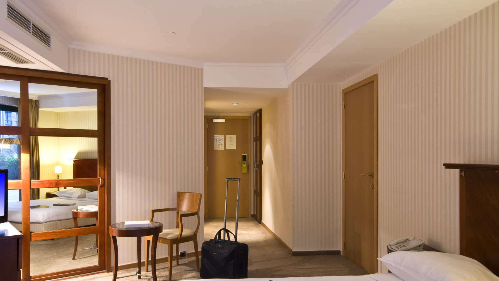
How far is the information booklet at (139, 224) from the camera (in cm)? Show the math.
Endpoints: (124, 224), (150, 223)
Physical size ≈ 24.9 cm
Apparent size = √((150 - 124)² + (224 - 223)²) = 26 px
Focal length ≈ 390 px
Depth = focal length · physical size / apparent size = 390 · 24.9 / 26 = 373.5 cm
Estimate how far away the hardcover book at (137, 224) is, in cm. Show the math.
Endpoints: (124, 224), (150, 223)
Physical size ≈ 25.0 cm
Apparent size = √((150 - 124)² + (224 - 223)²) = 26 px
Depth = focal length · physical size / apparent size = 390 · 25.0 / 26 = 375.0 cm
